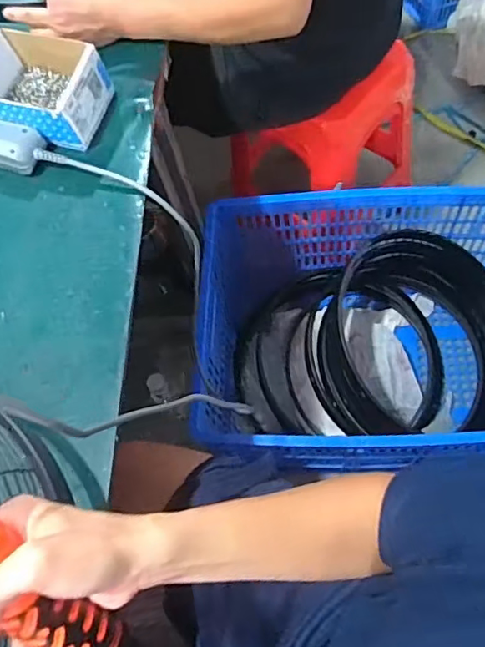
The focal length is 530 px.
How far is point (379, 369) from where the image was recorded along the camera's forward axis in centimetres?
116.9

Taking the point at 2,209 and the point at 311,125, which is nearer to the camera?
the point at 2,209

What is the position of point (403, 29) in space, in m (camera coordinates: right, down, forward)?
(0.523, -0.951, 1.668)

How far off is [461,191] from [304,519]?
808 millimetres

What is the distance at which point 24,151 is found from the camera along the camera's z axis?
25.58 inches

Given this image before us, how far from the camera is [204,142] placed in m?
1.320

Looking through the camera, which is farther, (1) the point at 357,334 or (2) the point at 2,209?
(1) the point at 357,334

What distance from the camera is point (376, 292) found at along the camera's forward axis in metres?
1.259

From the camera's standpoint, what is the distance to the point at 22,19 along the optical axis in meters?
0.714

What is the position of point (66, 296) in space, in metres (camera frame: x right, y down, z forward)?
(-0.188, -0.030, 0.600)

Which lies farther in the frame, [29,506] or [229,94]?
[229,94]

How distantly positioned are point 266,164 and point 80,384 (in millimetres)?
833

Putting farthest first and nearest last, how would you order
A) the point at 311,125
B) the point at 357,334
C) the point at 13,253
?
the point at 357,334 → the point at 311,125 → the point at 13,253

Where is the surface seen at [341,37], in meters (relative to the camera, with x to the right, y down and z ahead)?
(0.149, -0.427, 0.778)

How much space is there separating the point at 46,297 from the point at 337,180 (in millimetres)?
675

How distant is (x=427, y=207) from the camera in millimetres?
1027

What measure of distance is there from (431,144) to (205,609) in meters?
1.453

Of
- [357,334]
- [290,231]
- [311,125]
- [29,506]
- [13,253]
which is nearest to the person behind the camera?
[29,506]

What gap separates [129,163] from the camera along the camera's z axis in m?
0.665

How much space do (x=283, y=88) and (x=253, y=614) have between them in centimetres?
73.5

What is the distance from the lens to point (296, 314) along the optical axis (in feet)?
4.027

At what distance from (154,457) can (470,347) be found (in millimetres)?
823

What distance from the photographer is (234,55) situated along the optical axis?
2.816 ft
